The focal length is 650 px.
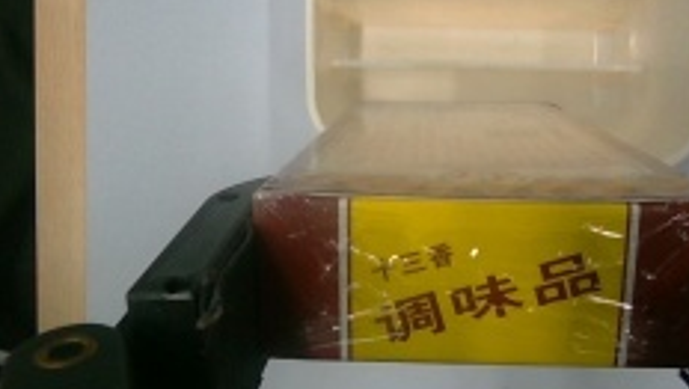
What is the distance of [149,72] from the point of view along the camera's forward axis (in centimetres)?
32.1

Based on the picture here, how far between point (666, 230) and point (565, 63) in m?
0.239

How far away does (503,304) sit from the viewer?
0.073 meters

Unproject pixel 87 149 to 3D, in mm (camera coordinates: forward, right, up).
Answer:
(326, -123, 22)

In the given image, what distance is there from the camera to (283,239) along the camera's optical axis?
0.078 m

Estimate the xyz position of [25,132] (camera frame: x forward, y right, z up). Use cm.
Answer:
(36.3, -17.0, 3.4)

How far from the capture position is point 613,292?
7.3cm

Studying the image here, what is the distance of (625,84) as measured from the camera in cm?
25.8

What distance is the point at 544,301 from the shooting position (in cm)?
7.3

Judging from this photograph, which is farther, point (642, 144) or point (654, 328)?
point (642, 144)

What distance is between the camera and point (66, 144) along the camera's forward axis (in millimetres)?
341

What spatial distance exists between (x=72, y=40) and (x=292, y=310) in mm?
303

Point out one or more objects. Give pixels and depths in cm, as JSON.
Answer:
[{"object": "tray", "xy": [684, 19], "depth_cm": 22.1}, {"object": "box", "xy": [488, 280], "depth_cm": 7.3}]

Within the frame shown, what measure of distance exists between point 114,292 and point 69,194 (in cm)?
5.7

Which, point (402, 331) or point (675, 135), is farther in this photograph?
point (675, 135)

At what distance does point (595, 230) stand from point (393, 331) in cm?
2.6

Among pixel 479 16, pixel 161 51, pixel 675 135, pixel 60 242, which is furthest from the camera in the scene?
pixel 60 242

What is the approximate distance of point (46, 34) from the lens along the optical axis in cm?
34.3
